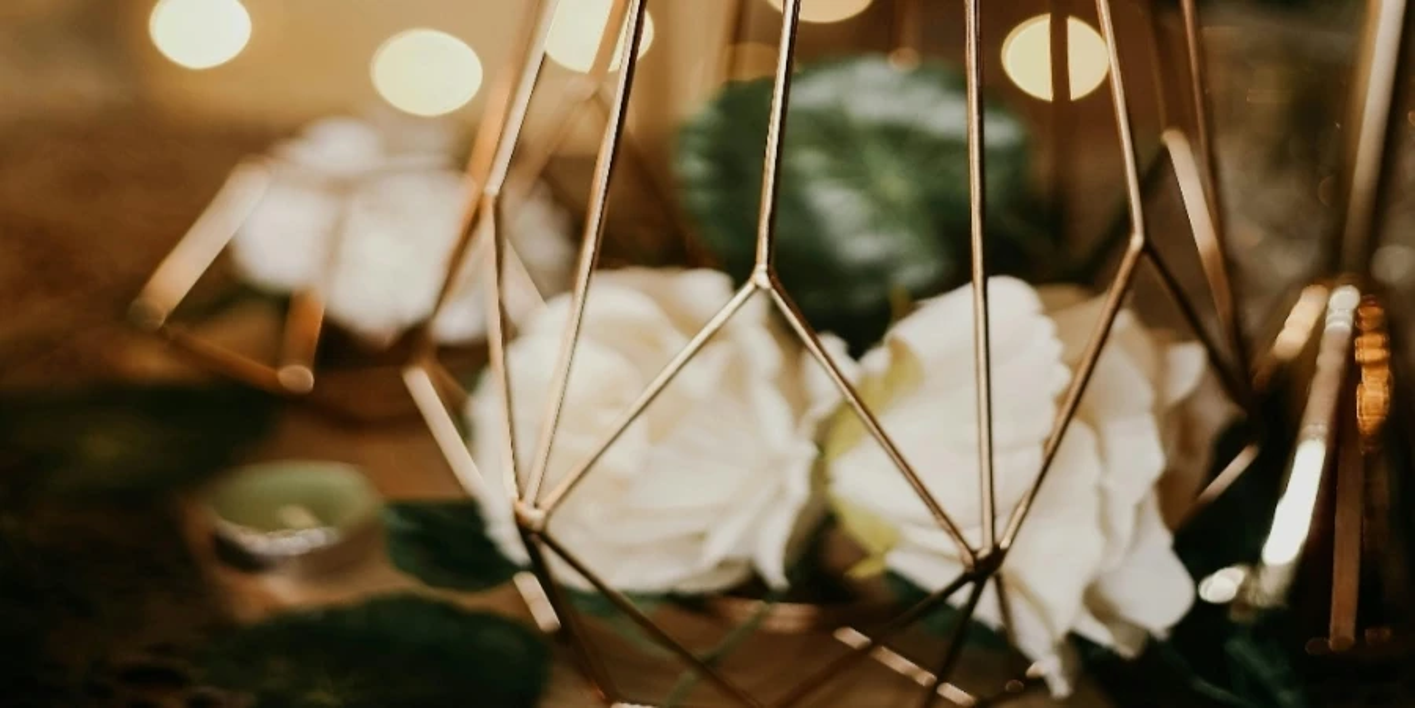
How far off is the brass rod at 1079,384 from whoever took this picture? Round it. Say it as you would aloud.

thirty-eight centimetres

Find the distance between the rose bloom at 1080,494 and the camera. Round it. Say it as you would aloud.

thirty-nine centimetres

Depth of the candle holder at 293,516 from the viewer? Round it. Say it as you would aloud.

fifty-three centimetres

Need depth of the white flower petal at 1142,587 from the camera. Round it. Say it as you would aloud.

forty centimetres

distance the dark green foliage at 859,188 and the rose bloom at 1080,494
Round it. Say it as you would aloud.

ten centimetres

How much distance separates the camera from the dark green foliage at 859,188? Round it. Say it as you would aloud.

forty-five centimetres

